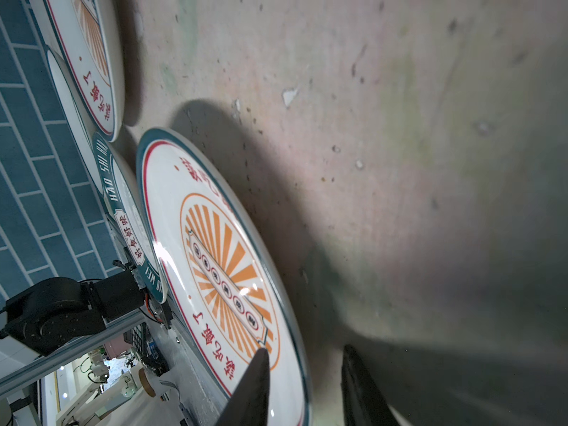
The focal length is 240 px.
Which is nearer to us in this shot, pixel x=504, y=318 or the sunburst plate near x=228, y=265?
pixel x=504, y=318
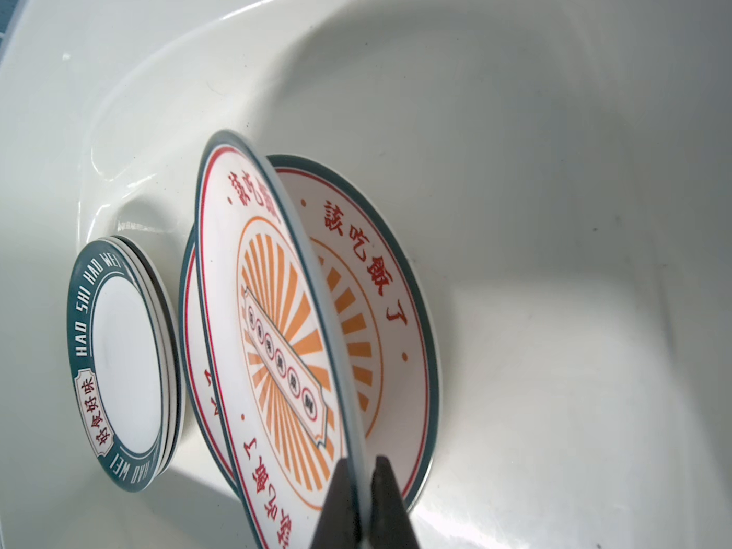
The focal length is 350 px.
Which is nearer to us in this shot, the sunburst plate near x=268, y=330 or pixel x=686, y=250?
pixel x=686, y=250
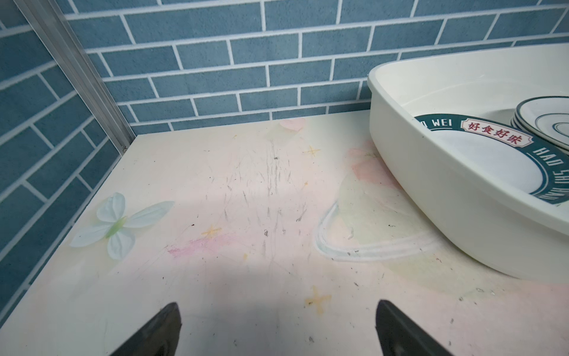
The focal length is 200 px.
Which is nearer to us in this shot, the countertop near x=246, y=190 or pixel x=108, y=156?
countertop near x=246, y=190
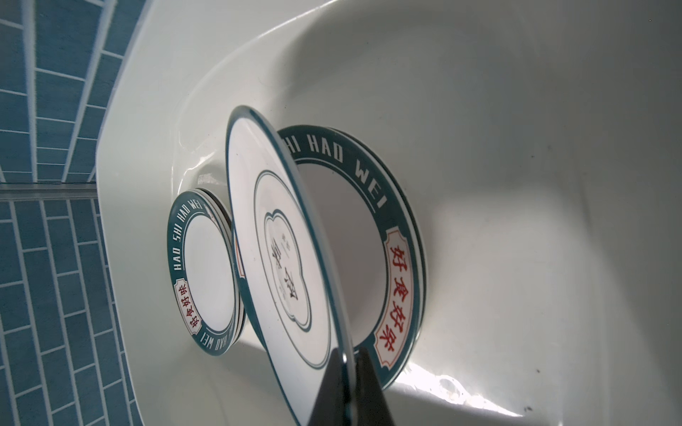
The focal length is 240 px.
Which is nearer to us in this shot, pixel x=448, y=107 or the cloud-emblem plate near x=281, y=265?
pixel x=448, y=107
